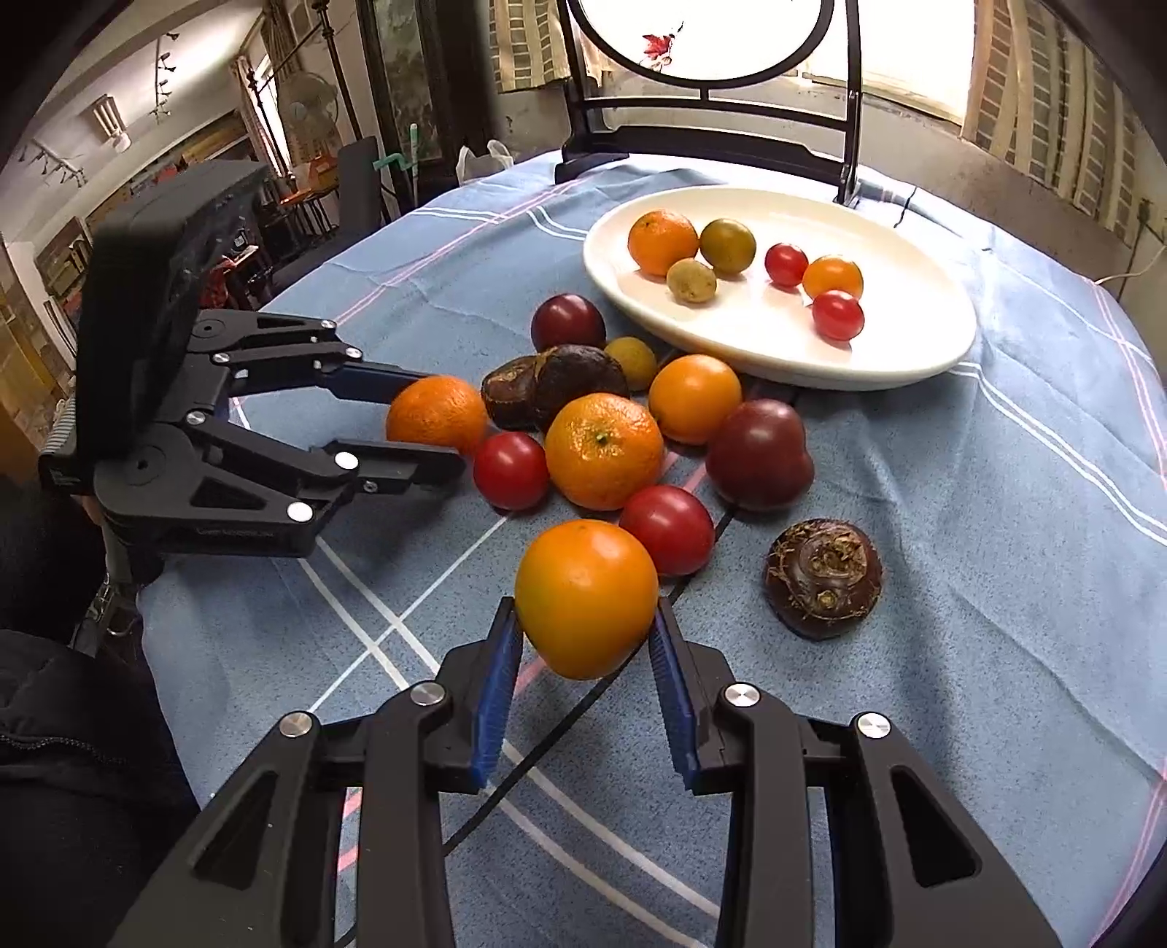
Across the image, toward the orange near x=585, y=580, which way does the white plate near x=921, y=321 need to go? Left or right? Format: JSON -> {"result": "left"}
So to get the orange near x=585, y=580 to the white plate near x=921, y=321, are we moving it closer to the camera or farther from the camera? Format: JSON -> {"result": "farther"}
How should the orange near x=585, y=580 be displaced, using the camera's left/right, up/down and forward/back directions, so that it sits where the red tomato near x=666, y=518 is? Measure in centimetres. Positive means right and up and forward. Format: JSON -> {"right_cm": 2.6, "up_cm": 1.2, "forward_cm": 4.0}
